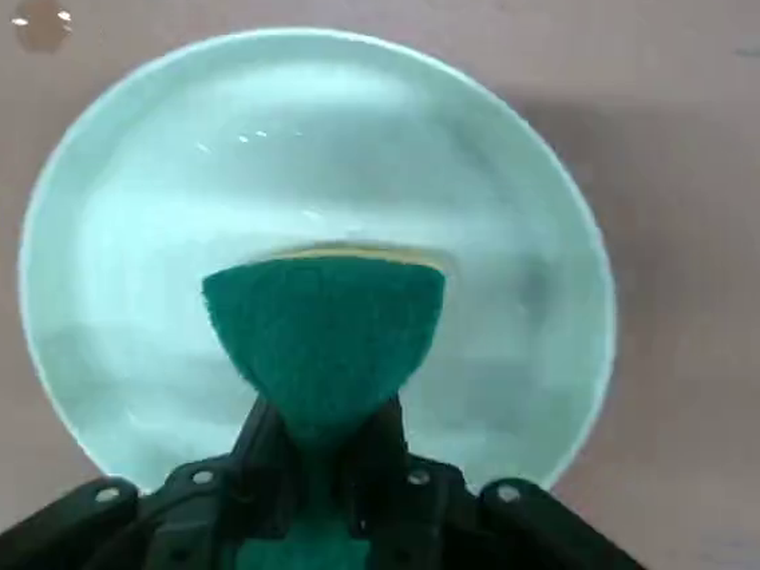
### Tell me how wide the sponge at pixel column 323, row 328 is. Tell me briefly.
Roughly 5.0cm.

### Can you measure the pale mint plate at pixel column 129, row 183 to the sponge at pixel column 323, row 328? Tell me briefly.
About 8.3cm, straight-line.

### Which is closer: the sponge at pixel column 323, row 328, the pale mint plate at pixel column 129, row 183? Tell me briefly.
The sponge is the nearer one.

